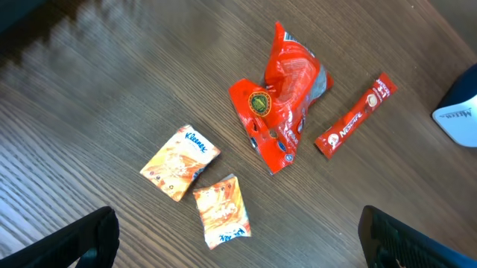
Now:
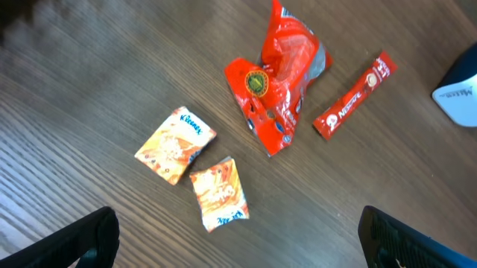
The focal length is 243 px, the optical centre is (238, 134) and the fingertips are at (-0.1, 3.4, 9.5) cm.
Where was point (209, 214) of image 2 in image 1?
[211, 231]
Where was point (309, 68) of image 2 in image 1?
[311, 89]
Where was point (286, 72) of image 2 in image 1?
[289, 93]
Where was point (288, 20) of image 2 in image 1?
[291, 44]
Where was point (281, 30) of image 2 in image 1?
[283, 53]
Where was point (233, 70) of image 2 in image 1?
[237, 90]
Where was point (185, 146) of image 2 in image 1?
[189, 163]
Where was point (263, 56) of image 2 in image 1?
[266, 77]
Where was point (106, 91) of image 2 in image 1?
[114, 109]
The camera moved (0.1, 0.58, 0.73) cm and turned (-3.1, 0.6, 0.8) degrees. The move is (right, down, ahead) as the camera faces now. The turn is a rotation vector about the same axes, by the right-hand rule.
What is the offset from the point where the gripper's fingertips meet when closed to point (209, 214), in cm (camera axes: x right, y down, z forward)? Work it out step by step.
Match in image 1: (211, 231)
Lens distortion: small
With the camera's turn undone = (211, 231) rotated by (3.1, -0.6, -0.8) degrees = (210, 217)
Shift in y = 217 - 214 = 3 px, too small to triangulate
Depth ≈ 25.9 cm
Right of the camera = (x - centre x) · depth / focal length = (209 - 238) · 25.9 / 243 = -3.1 cm
Down from the camera = (y - centre y) · depth / focal length = (214 - 134) · 25.9 / 243 = 8.5 cm
From the fingertips = (right, down, depth) - fingertips = (-3.1, 8.5, 25.9) - (-0.1, 3.4, 9.5) = (-3.0, 5.1, 16.4) cm
Would the fingertips close on that exact spot? no
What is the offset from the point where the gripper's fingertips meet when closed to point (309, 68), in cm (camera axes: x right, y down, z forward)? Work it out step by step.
Match in image 1: (311, 89)
Lens distortion: small
With the camera's turn undone = (311, 89) rotated by (3.1, -0.6, -0.8) degrees = (308, 74)
Shift in y = 74 - 68 = 6 px, too small to triangulate
Depth ≈ 25.4 cm
Right of the camera = (x - centre x) · depth / focal length = (309 - 238) · 25.4 / 243 = 7.4 cm
Down from the camera = (y - centre y) · depth / focal length = (68 - 134) · 25.4 / 243 = -6.9 cm
From the fingertips = (right, down, depth) - fingertips = (7.4, -6.9, 25.4) - (-0.1, 3.4, 9.5) = (7.5, -10.3, 15.9) cm
Would the fingertips close on that exact spot? no
